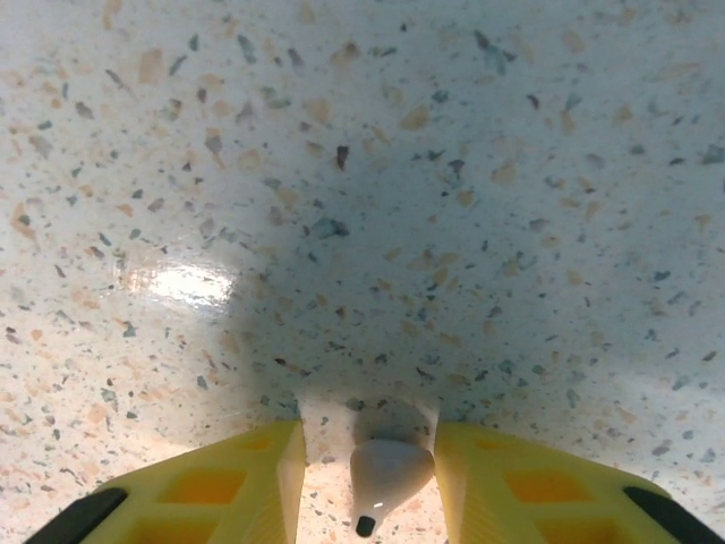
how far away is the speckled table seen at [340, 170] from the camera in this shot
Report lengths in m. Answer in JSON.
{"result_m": 0.070}

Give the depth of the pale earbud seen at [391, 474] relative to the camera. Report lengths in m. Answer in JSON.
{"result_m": 0.087}

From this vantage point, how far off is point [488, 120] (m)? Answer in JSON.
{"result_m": 0.066}

